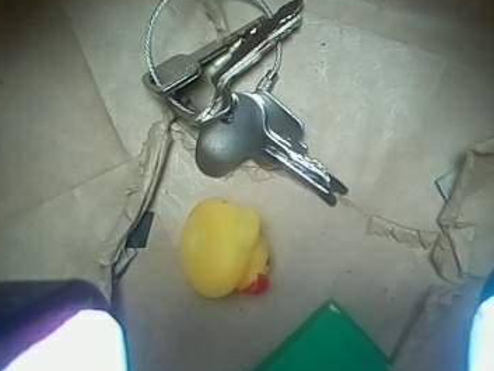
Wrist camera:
Hey, quick question: would the yellow duck be too wide for the gripper if the fingers open to 0.015 m? (Y/N) Y
In which direction, left or right, would the green block located at <328, 364> need to slide to be horizontally centred in this wrist-camera image? left
Which is it in the photo: is the yellow duck to the left or to the right of the green block located at <328, 364>? left
As seen in the frame, should the yellow duck be carried up or down to reach the green block located at <328, 364>? down
